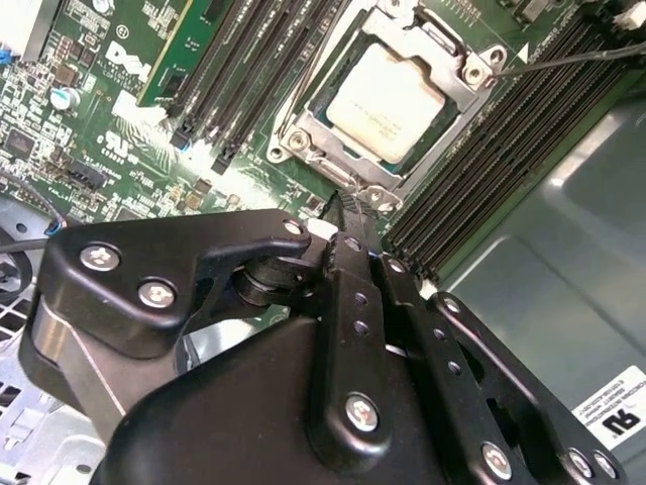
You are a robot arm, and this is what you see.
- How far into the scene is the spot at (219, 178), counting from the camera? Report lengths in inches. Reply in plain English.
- The spot at (219, 178) has a depth from the camera of 7.8 inches.
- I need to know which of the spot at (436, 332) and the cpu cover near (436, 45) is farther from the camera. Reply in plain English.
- In terms of distance to the camera, between the spot at (436, 332) and the cpu cover near (436, 45) the larger belongs to the cpu cover near (436, 45).
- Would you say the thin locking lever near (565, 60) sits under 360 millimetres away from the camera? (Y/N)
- Y.
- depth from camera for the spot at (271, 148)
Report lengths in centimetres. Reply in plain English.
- From the viewpoint of this photo, the spot at (271, 148) is 19.1 centimetres away.
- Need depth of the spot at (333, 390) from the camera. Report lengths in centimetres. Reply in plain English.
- In camera coordinates, the spot at (333, 390) has a depth of 6.3 centimetres.
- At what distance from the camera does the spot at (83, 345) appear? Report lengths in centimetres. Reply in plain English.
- The camera sees the spot at (83, 345) at a depth of 6.5 centimetres.
